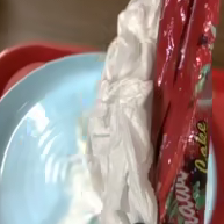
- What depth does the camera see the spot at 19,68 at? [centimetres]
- Approximately 32.8 centimetres.
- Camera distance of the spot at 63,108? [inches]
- 11.8 inches or so.
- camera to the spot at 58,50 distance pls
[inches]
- I'd say 12.3 inches.
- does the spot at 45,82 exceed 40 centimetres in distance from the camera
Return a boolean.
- false
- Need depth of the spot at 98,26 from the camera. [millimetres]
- Somewhere near 320 millimetres.
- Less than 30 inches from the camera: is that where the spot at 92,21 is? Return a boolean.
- true
